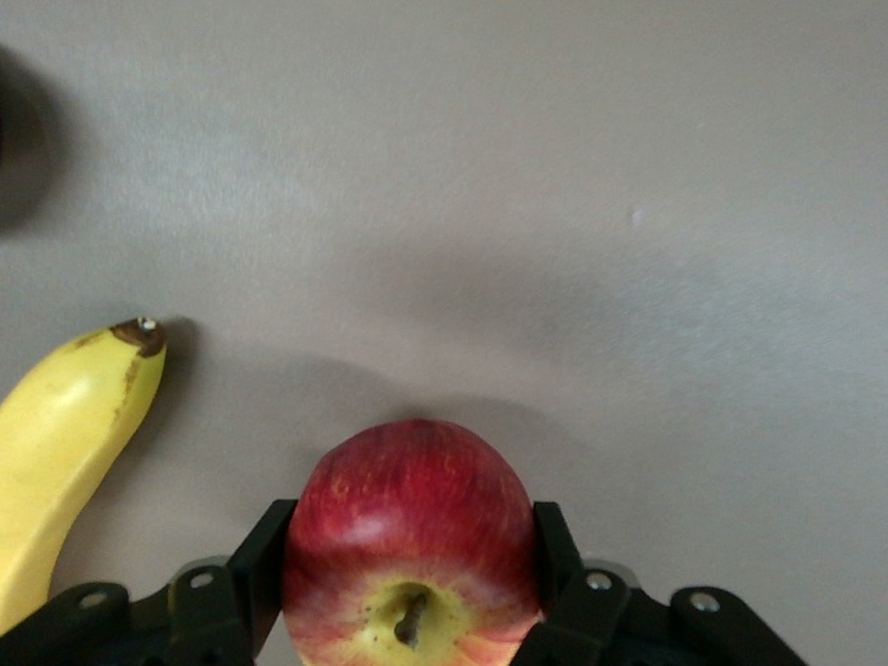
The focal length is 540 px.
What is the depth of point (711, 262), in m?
0.200
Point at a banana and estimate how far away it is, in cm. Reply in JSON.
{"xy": [75, 410], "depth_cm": 16.2}
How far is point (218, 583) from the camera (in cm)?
11.1
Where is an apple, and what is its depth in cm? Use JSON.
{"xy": [411, 548], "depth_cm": 12.1}
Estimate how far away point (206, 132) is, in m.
0.181
